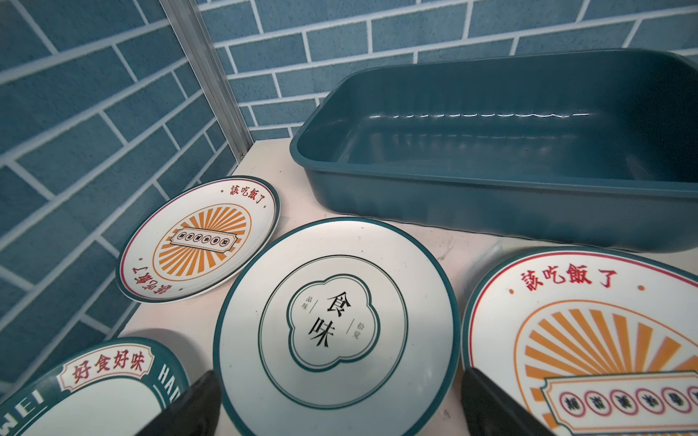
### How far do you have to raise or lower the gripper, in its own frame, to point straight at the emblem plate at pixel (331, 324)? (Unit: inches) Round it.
2 inches down

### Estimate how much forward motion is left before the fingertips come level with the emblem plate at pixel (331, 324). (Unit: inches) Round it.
3 inches

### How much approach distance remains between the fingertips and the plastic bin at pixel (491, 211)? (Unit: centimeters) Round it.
12 centimeters

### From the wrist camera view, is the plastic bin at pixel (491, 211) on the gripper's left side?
No

